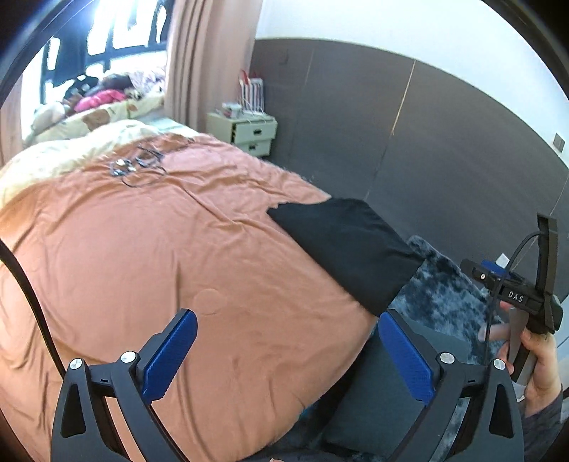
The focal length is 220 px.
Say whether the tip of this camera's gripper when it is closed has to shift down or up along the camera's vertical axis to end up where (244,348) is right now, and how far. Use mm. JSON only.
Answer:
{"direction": "down", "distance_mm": 119}

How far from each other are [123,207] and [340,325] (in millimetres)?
609

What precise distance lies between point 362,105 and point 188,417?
4.872 ft

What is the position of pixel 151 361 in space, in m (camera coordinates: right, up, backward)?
(-0.052, -0.045, -0.065)

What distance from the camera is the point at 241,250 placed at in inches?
17.37

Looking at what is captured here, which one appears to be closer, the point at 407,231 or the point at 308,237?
the point at 308,237

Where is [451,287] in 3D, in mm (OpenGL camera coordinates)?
(1033, -259, -1060)

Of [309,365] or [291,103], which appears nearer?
[309,365]

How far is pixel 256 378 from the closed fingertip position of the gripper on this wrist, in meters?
0.21

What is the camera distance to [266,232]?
494 millimetres

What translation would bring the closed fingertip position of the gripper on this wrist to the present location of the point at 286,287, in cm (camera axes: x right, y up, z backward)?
(0.3, -4.2, -26.5)

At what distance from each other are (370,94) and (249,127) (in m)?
0.82

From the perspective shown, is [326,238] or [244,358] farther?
[326,238]

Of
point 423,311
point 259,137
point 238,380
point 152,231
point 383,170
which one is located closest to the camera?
point 238,380

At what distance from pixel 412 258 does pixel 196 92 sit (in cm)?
161.7

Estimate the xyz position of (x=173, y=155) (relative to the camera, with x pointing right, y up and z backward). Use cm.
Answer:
(-43.6, 35.3, -72.1)

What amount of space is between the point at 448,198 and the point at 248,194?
1102mm

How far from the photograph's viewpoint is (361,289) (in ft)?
1.31

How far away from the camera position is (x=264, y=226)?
0.50 metres

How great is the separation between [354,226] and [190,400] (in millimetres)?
506

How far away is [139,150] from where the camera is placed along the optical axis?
674 mm

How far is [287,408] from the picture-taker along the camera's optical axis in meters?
0.25

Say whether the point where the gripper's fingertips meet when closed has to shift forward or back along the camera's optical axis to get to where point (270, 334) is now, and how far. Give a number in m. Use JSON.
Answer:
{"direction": "forward", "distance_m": 0.195}

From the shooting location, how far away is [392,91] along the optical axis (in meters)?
0.89

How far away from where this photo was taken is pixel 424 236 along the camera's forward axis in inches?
46.08

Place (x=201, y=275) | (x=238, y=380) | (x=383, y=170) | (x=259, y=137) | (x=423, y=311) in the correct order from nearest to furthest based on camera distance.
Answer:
(x=238, y=380) → (x=201, y=275) → (x=423, y=311) → (x=383, y=170) → (x=259, y=137)

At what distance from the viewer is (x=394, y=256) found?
1.553 feet
